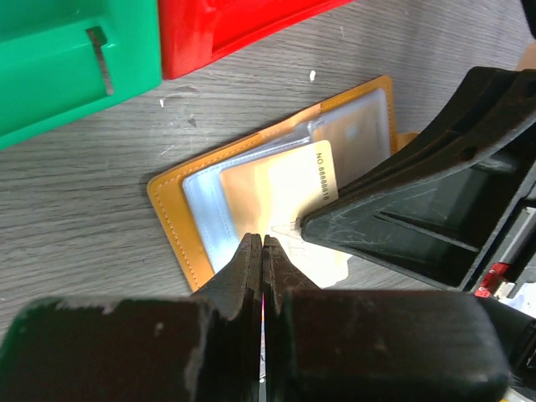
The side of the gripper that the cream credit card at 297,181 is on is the right.
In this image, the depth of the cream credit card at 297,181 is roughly 16.0 cm.
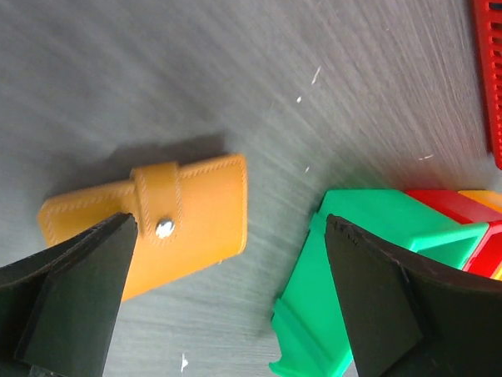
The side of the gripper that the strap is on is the left.
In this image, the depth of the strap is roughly 15.8 cm.
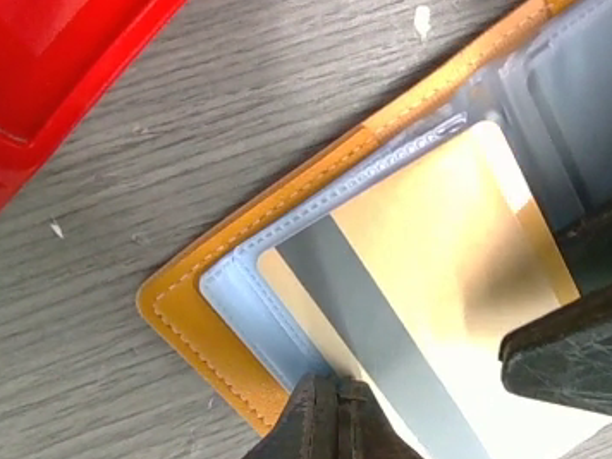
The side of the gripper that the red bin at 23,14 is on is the left.
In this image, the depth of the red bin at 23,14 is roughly 7.4 cm.
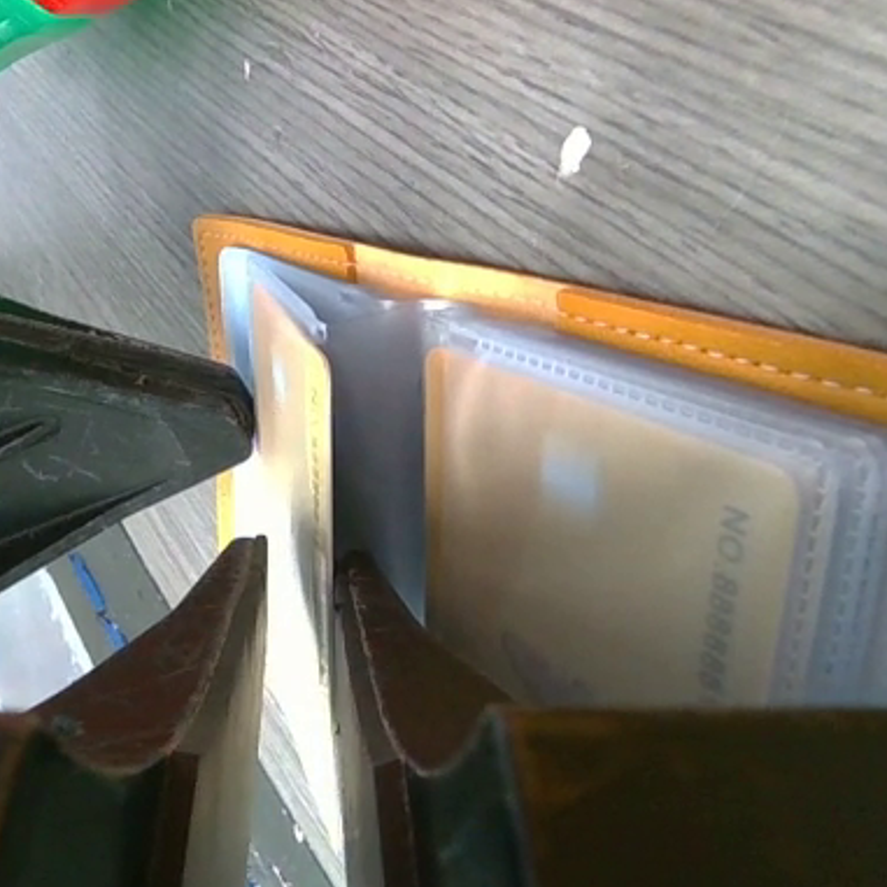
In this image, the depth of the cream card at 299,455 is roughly 14.9 cm.
